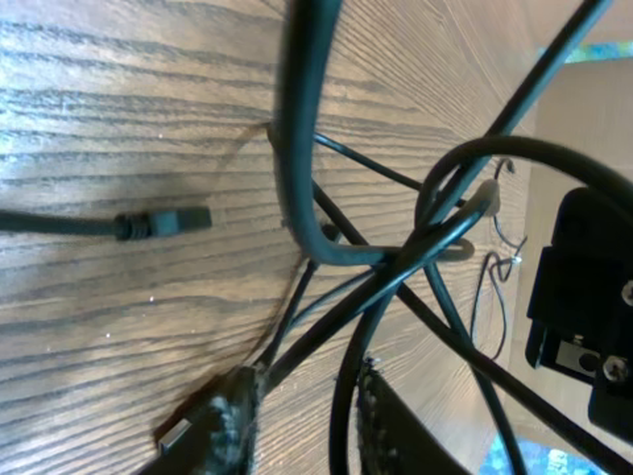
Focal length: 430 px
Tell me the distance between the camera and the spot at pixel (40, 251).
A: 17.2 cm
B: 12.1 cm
B

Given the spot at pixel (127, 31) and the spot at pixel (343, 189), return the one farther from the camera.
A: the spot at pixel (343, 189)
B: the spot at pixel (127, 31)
A

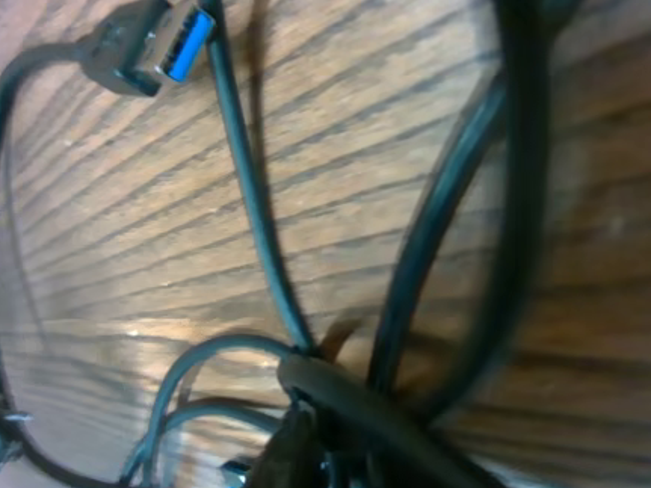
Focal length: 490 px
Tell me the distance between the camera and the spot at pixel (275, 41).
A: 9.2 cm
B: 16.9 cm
A

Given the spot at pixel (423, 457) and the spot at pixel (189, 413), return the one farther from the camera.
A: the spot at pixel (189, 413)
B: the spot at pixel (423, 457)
A

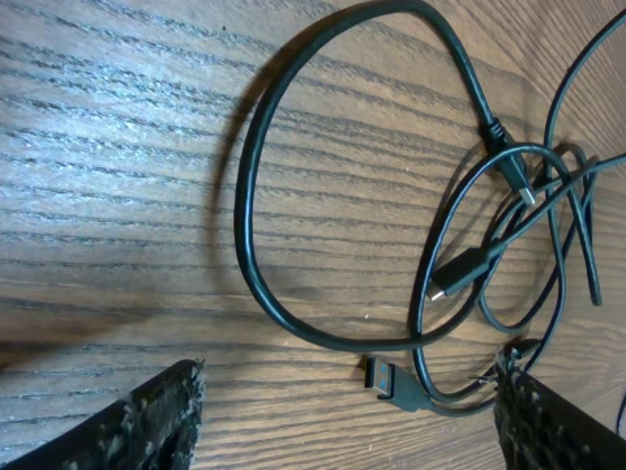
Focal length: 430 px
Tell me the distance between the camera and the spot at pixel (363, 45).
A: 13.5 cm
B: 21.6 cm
A

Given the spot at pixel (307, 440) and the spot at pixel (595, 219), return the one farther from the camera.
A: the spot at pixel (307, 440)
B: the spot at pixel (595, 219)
B

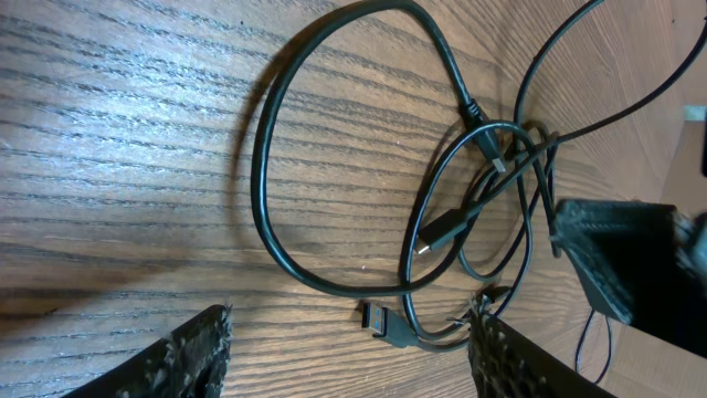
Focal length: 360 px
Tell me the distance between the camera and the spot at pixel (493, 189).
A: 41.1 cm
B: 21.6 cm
B

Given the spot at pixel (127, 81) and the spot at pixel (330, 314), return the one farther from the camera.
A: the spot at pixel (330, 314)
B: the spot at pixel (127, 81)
A

